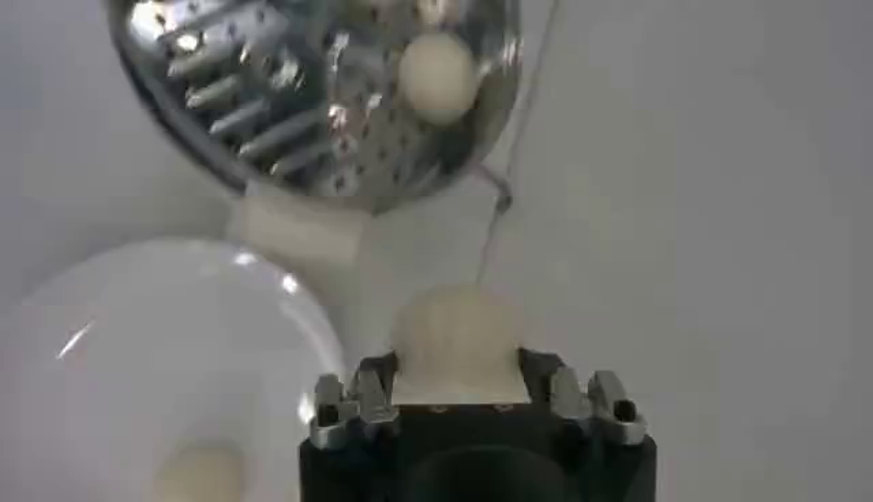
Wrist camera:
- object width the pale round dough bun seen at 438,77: 0.074 m
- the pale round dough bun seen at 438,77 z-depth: 0.372 m
